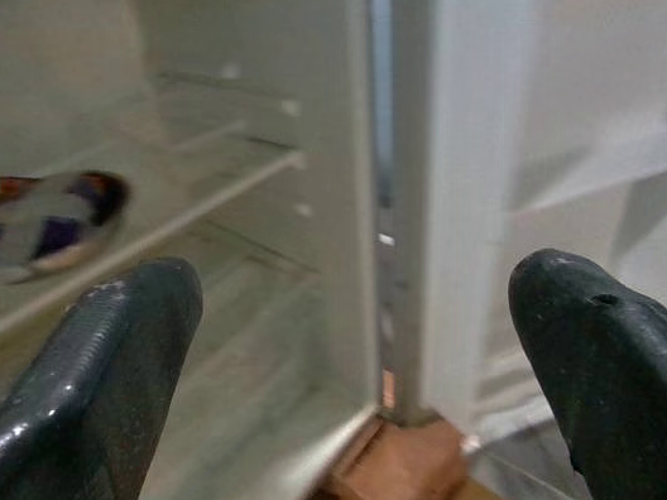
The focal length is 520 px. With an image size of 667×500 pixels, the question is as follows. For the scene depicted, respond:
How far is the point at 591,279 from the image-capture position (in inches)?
3.23

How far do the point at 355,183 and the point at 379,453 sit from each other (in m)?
0.41

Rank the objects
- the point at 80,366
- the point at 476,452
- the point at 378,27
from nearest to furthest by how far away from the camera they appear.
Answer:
the point at 80,366
the point at 378,27
the point at 476,452

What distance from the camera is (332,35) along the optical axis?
0.45 meters

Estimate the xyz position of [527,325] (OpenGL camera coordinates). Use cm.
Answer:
(3.7, -1.4, -9.9)

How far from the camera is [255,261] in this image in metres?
0.71

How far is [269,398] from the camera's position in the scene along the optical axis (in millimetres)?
715

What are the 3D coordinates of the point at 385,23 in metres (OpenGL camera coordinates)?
(0.045, 0.194, -0.440)

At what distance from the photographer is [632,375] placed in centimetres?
6.9

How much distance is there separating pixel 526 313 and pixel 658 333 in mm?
31

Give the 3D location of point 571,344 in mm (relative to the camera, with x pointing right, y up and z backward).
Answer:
(39, -15, -83)

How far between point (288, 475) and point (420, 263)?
1.053ft

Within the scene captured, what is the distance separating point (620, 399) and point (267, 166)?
20.18 inches

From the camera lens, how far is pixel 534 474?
2.894ft

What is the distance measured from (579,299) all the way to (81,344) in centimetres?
7.2

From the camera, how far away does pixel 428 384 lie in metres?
0.70

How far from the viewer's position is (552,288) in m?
0.09

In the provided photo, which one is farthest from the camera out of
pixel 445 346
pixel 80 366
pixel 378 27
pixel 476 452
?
pixel 476 452

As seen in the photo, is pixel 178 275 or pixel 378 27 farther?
pixel 378 27

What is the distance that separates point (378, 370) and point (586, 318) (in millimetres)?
633

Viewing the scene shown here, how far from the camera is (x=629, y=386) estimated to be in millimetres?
69

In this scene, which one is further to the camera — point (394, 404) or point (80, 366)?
point (394, 404)

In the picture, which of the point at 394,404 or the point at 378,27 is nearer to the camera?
the point at 378,27
